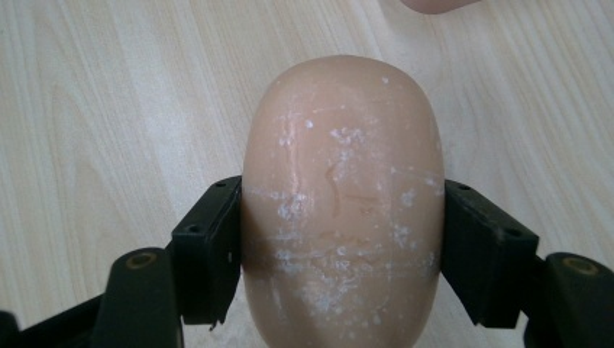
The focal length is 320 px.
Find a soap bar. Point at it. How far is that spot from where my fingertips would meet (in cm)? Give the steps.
Where the fingertips would meet: at (331, 198), depth ≈ 11.2 cm
Soap bar: at (342, 200), depth ≈ 6.8 cm
Forward = object depth − fingertip depth = 6.8 − 11.2 = -4.4 cm
Right of the fingertips ≈ -0.1 cm
Down from the fingertips ≈ -0.3 cm
Straight-line distance = √(forward² + right² + down²) = √((-4.4)² + (-0.1)² + (-0.3)²) = 4.4 cm
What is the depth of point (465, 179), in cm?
14.9
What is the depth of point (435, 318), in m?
0.143
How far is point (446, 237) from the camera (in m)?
0.084
